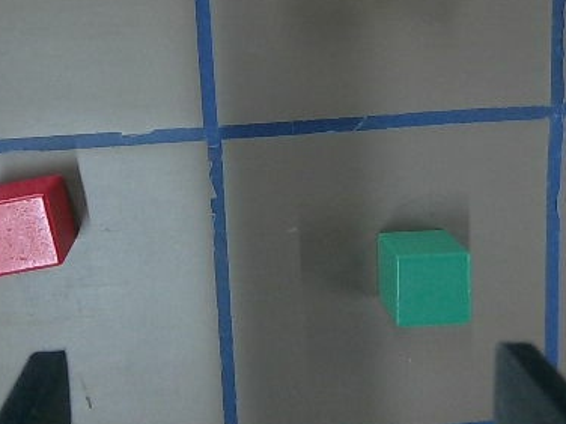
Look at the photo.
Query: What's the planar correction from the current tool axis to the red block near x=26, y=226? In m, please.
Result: left by 0.138 m; down by 0.046 m
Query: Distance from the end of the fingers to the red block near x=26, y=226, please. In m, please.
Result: around 0.311 m
